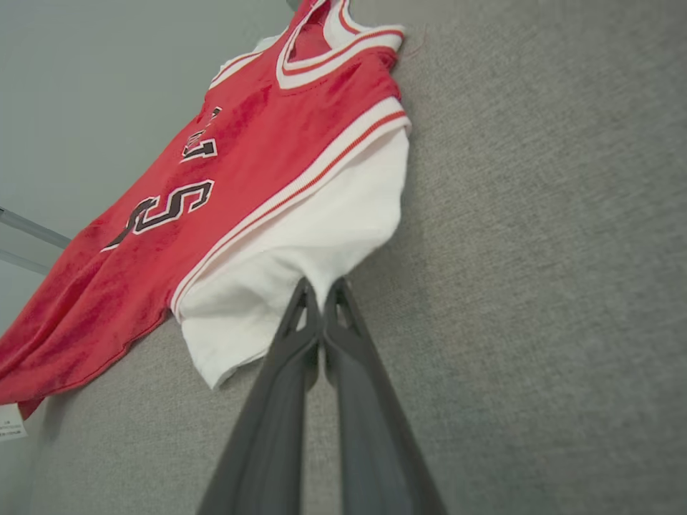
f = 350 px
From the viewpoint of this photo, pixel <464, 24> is 17 cm away.
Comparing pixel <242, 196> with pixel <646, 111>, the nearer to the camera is pixel <646, 111>.
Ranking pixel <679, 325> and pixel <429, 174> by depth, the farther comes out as pixel <429, 174>.
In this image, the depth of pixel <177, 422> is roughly 18 cm.
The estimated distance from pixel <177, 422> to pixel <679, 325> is 20 cm.
